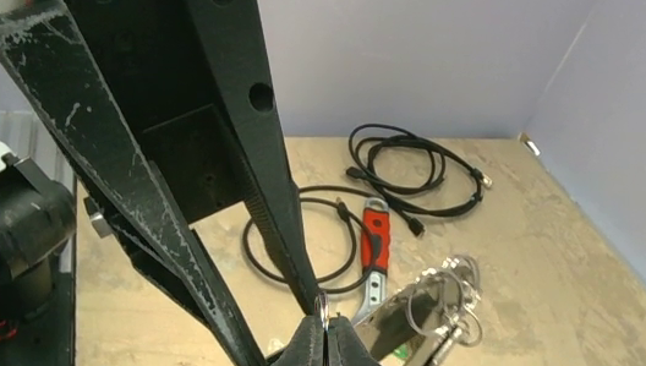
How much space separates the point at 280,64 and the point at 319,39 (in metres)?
0.062

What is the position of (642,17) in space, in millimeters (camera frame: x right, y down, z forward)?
(453, -233, 752)

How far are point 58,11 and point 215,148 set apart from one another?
0.071 metres

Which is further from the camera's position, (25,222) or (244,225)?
(244,225)

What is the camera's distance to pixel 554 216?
78.6 centimetres

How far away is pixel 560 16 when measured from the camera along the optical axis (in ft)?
2.701

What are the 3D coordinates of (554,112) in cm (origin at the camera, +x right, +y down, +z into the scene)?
(39.5, -12.0, 90.3)

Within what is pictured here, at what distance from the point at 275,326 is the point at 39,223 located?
23.9cm

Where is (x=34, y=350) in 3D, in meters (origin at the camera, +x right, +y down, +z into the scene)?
(-0.245, 0.143, 0.445)

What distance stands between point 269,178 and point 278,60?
1.918 ft

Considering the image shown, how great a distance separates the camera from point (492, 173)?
836 mm

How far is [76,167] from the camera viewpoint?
6.14 inches

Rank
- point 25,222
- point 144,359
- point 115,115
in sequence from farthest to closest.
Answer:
point 144,359 → point 25,222 → point 115,115

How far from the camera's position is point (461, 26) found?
2.556ft

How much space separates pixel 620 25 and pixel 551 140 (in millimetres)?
208

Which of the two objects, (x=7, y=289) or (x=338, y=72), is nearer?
(x=7, y=289)

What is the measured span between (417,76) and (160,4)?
0.696 metres

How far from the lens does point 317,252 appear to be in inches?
24.36

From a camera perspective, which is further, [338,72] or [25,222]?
[338,72]

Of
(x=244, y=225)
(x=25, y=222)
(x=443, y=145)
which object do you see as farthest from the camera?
(x=443, y=145)

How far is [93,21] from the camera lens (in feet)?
0.485

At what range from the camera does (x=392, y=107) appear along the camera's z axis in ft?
2.749

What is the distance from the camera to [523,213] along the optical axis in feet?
2.529
